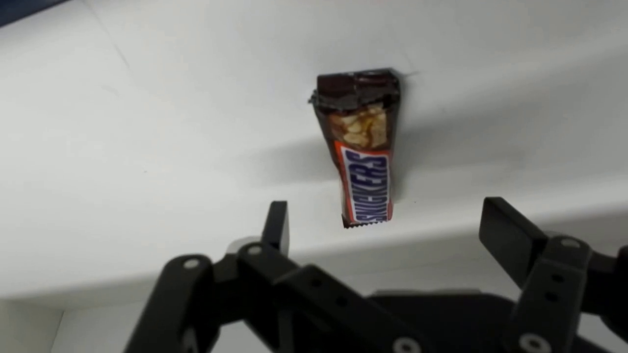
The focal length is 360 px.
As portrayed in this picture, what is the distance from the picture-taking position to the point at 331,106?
13.9 cm

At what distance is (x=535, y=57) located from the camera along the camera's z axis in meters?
0.140

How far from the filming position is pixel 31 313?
0.424 metres

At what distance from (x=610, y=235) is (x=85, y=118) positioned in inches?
14.93

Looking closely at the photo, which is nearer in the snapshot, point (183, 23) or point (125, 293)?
point (183, 23)

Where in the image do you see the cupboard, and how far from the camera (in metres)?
(162, 196), 0.223 metres

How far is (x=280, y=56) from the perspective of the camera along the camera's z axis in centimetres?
13.6

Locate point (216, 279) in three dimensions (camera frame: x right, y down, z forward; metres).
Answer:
(-0.031, 0.033, 0.111)

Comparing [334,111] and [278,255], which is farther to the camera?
[334,111]

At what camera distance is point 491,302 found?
3.53 inches

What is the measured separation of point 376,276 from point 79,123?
0.286 meters

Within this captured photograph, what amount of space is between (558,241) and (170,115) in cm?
15.7

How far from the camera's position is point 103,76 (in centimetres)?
14.2

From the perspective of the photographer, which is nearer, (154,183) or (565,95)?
(565,95)

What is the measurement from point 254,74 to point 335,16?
0.040 meters

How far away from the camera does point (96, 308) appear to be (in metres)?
0.443

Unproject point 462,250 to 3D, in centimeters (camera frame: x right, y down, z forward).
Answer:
(12.8, 6.9, 31.7)

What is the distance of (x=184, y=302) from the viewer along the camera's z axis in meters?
0.090
